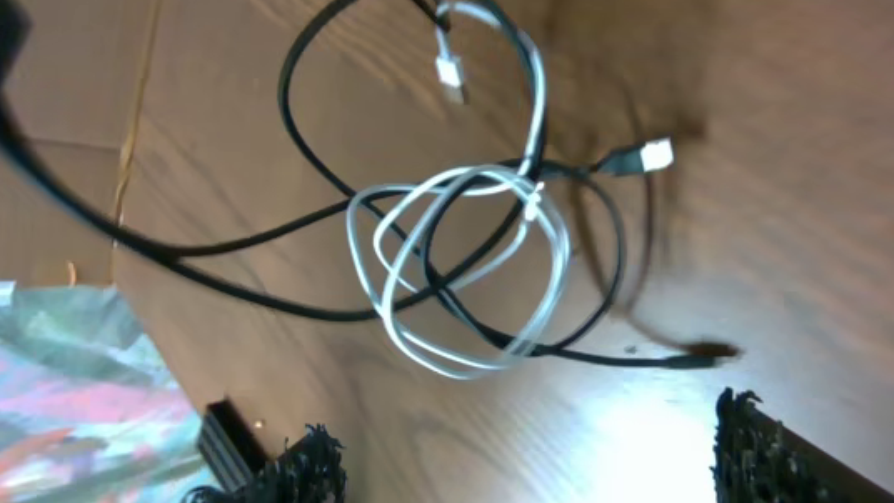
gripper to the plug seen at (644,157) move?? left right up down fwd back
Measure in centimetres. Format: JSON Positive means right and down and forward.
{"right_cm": 6.7, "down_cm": -0.8, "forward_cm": 20.5}

